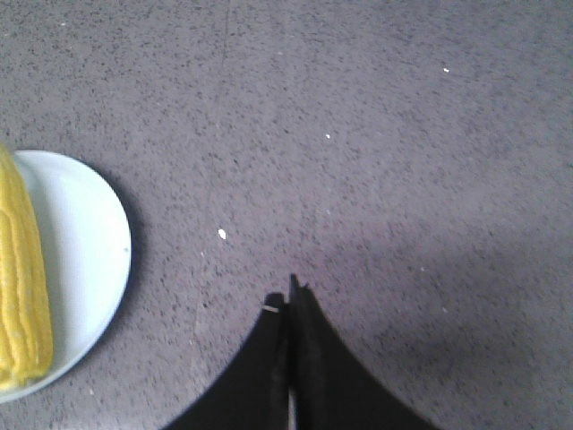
How much distance separates the camera from the plate at <90, 243>?

Approx. 33.5 cm

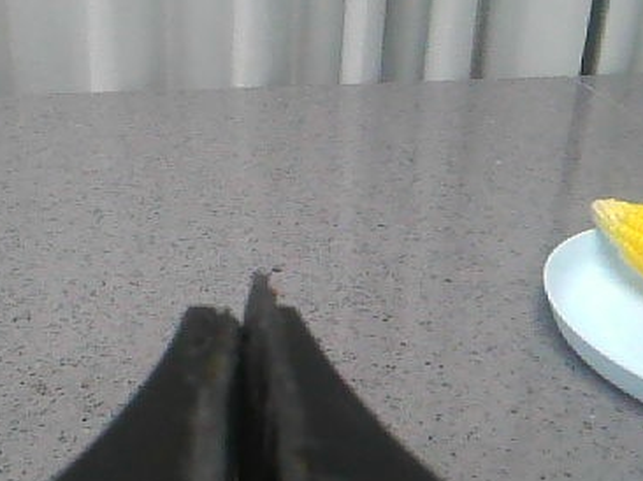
How much distance separates the camera from the point at <4, 129>?

Approx. 68.2 cm

